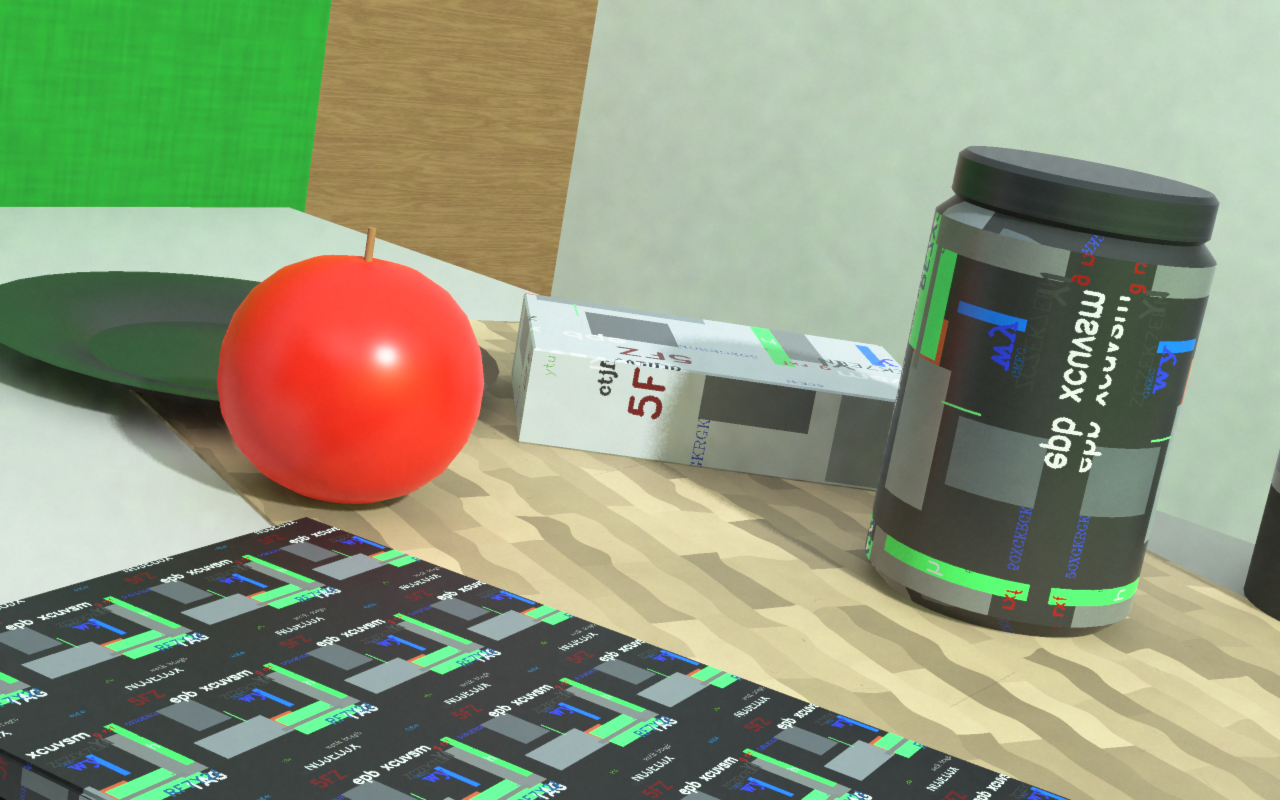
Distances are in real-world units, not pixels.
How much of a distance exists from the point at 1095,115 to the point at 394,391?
606mm

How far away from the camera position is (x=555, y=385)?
68.3 cm

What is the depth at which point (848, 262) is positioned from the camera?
115.3cm

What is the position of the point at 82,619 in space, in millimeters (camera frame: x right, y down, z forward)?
(-131, 52, 443)

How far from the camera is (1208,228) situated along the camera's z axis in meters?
0.56

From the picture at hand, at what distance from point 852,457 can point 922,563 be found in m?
0.13

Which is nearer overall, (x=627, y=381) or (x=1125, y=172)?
(x=1125, y=172)

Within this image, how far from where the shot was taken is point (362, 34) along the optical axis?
388.8 cm

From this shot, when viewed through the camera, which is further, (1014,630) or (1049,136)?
(1049,136)

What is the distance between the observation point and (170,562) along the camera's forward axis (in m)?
0.49

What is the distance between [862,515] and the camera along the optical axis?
673 mm

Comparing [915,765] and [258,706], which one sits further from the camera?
[915,765]

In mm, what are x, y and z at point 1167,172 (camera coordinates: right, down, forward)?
(285, -123, 1016)

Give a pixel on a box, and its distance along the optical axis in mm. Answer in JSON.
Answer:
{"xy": [702, 393], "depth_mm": 689}

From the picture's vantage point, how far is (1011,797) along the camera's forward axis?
0.43m

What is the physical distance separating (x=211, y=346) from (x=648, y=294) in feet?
1.83

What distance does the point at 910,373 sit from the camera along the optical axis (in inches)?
23.10

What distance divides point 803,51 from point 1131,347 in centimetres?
64.6
